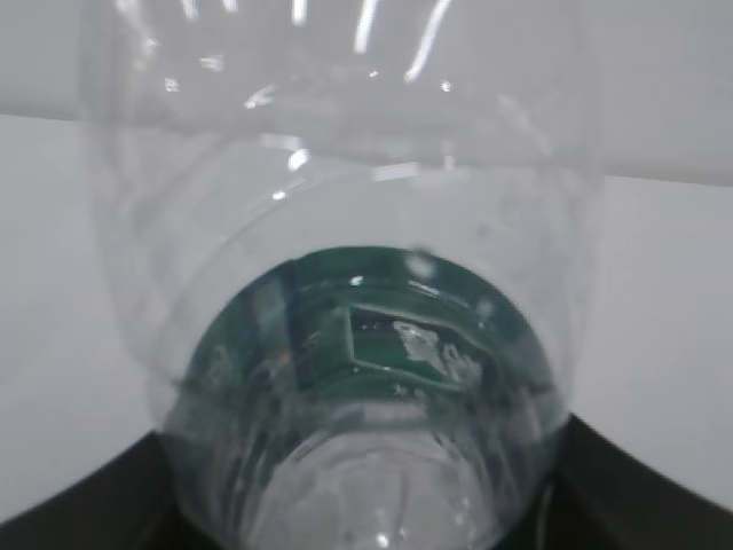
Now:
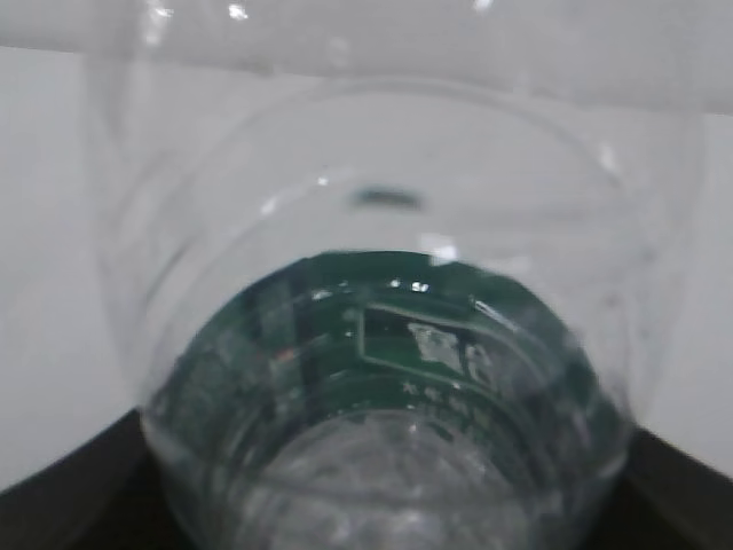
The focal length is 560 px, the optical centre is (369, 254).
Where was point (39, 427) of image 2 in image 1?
[59, 467]
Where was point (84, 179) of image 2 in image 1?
[71, 246]
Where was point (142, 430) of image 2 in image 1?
on the gripper
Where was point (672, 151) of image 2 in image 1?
[568, 211]
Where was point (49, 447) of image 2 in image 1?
[69, 482]
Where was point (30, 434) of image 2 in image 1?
[52, 472]
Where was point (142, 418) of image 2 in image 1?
on the gripper
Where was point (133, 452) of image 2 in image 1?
on the gripper
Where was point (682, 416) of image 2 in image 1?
hidden
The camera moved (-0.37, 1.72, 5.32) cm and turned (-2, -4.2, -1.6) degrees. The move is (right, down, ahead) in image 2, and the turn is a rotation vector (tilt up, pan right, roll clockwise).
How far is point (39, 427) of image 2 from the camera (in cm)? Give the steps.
Match in image 1: (59, 467)
Lens distortion: small
Without the rotation = (59, 467) rotated by (2, 4.2, 1.6) degrees = (109, 430)
Disparity in x = 109 − 39 = 70 px
Pixels from centre = 109 − 369 = -260 px
Depth = (focal length × move right − pixels from centre × move ahead) / disparity = (560 × (-0.37) − (-260) × 5.32) / 70 = (-207.2 − (-1383.2)) / 70 = 1176 / 70 = 16.8 cm
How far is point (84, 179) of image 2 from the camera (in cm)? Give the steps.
Match in image 1: (71, 246)
Lens distortion: small
Without the rotation = (71, 246) rotated by (2, 4.2, 1.6) degrees = (122, 220)
Disparity in y = 220 − 179 = 41 px
Pixels from centre = 220 − 254 = -34 px
Depth = (focal length × move down − pixels from centre × move ahead) / disparity = (560 × 1.72 − (-34) × 5.32) / 41 = (963.2 − (-180.88)) / 41 = 1144.08 / 41 = 27.9 cm
